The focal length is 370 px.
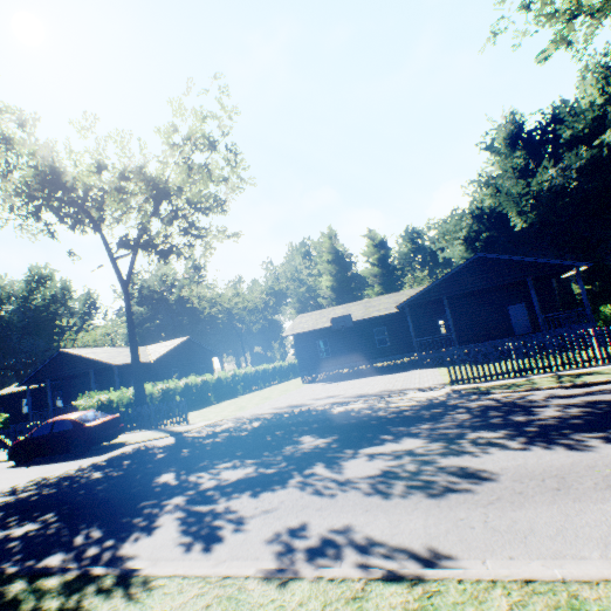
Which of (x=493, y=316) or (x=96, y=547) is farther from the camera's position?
(x=493, y=316)

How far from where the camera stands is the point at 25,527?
6.58 m

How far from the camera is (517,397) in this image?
10648 mm

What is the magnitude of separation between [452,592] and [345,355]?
29.5 meters

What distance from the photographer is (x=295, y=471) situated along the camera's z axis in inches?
286

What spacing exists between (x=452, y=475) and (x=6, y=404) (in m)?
69.8

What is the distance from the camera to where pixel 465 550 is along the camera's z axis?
3748 mm

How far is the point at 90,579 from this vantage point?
4.03 m

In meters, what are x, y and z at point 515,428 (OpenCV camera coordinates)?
(4.06, 2.42, 7.61)

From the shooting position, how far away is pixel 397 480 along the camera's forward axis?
5890 millimetres

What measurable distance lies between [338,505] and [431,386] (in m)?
11.9

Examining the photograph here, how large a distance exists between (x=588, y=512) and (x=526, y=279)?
2377 cm

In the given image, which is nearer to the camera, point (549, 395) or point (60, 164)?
point (549, 395)

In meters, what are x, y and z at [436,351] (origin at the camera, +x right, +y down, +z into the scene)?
(8.56, 3.11, 25.58)

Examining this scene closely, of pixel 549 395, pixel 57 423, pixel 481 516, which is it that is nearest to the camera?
pixel 481 516

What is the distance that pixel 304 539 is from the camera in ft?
14.7

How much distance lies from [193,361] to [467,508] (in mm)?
37625

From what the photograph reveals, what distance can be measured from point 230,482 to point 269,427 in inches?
222

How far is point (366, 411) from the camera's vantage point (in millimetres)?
12599

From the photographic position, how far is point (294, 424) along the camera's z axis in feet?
41.4

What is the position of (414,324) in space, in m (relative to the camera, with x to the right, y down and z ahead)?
(8.71, 1.61, 31.01)

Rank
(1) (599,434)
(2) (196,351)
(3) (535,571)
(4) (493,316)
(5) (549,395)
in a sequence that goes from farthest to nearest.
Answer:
(2) (196,351)
(4) (493,316)
(5) (549,395)
(1) (599,434)
(3) (535,571)
